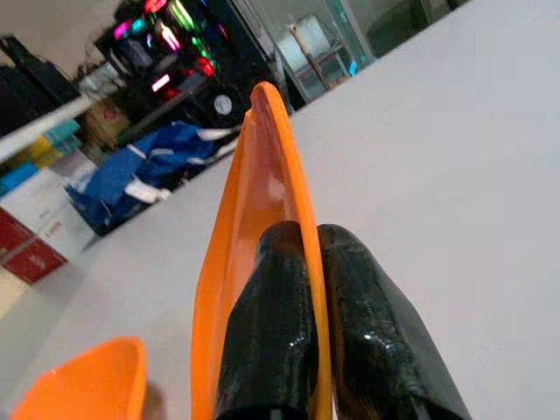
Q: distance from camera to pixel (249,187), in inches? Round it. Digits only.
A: 7
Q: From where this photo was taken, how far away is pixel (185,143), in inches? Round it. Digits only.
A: 35
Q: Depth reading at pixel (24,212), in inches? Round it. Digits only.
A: 33
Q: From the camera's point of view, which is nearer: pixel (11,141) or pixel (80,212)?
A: pixel (11,141)
